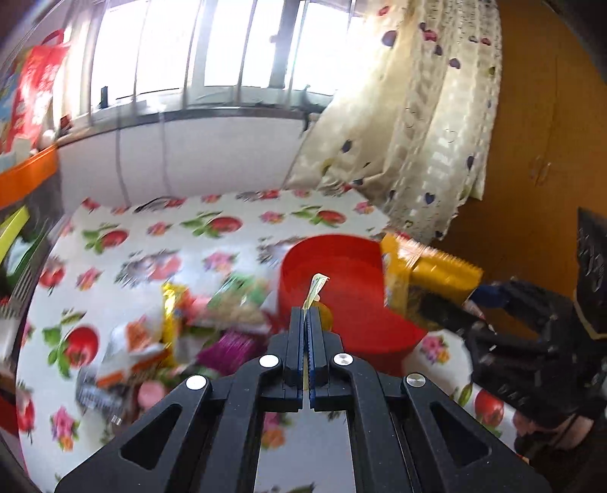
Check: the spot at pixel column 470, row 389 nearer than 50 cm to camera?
Yep

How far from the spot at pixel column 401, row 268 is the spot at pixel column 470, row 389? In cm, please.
Just about 24.5 cm.

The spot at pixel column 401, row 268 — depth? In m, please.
Close to 0.157 m.

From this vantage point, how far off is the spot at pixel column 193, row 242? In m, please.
About 0.391 m.

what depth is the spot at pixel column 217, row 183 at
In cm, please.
Somewhere near 60.0 cm.

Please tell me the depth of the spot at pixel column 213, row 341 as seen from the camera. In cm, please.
I'd say 24.7 cm.

